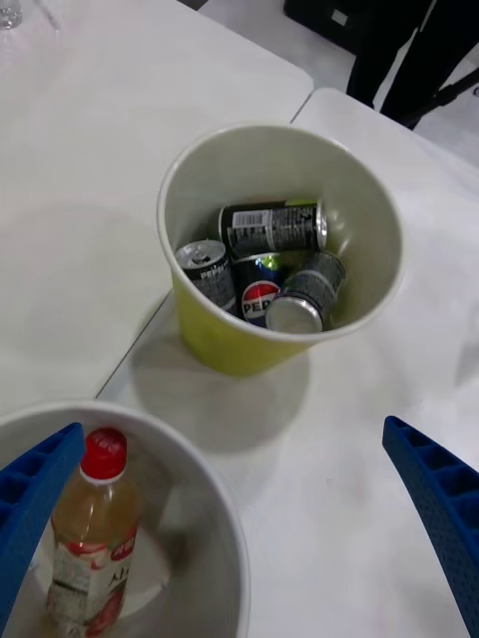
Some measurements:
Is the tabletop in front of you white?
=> Yes, it is.
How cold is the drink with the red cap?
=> I can't tell its temperature from here.
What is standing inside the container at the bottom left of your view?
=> A bottle with a red cap.
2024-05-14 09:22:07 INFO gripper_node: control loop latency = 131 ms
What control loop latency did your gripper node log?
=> The logged control loop latency was 131 ms.
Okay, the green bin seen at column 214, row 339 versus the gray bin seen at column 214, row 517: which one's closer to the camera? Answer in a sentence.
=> The gray bin is in front.
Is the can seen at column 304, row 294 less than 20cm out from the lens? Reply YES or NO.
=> NO
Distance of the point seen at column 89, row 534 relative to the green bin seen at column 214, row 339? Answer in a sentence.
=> I'd say 17.9cm.
